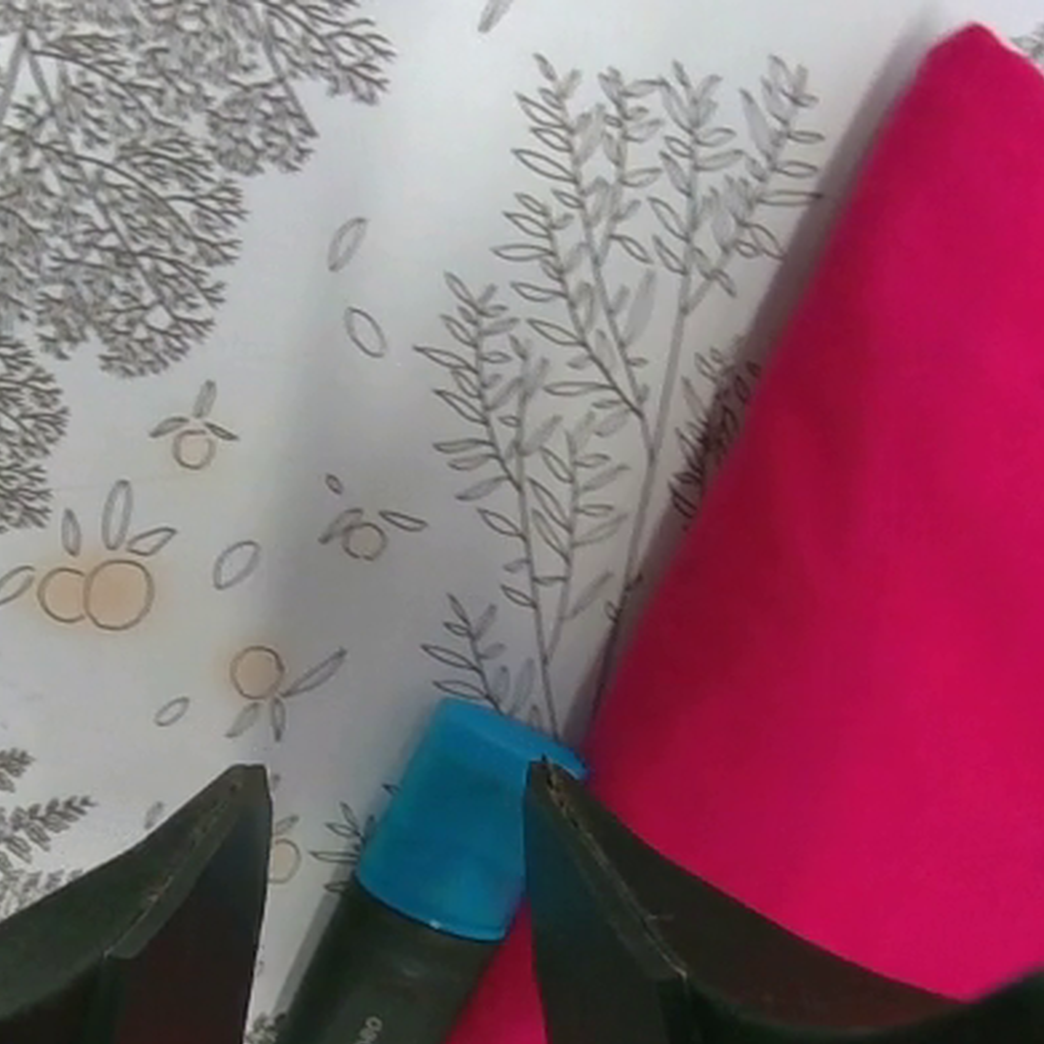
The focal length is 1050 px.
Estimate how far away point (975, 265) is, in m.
0.141
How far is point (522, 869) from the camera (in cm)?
16.4
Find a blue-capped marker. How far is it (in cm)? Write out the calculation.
Pixel: (431, 901)
Edges: (319, 946), (457, 1015)
Size in pixels = √((457 - 319)² + (1015 - 946)²) = 154 px
Actual size ≈ 2.5 cm
Depth = focal length × actual size / size in pixels = 1050 × 2.5 / 154 = 17.0 cm
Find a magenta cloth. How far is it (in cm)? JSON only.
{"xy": [933, 706], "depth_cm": 15.8}
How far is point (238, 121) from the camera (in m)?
0.137
